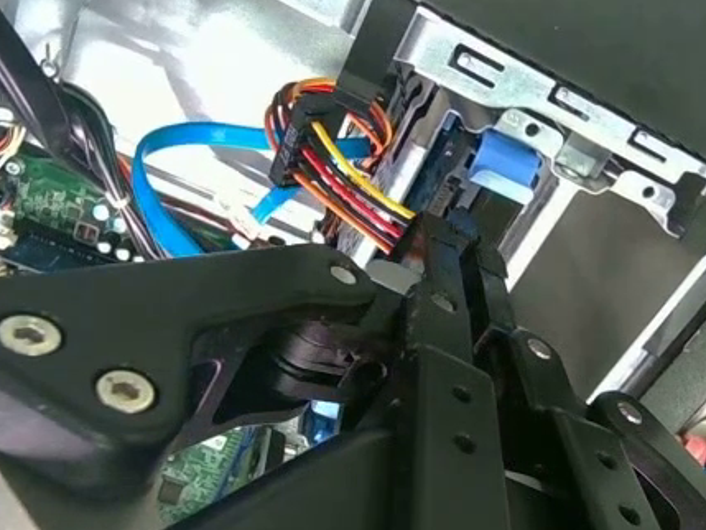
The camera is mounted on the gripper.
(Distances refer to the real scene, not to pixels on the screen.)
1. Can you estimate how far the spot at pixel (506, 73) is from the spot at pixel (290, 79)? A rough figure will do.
0.19m
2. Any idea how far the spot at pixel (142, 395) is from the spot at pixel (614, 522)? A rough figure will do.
0.06m
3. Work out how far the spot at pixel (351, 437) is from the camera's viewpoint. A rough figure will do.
0.08m
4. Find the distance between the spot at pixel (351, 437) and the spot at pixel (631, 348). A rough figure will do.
0.12m
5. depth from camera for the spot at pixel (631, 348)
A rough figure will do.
0.18m
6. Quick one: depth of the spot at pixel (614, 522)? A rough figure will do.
0.08m
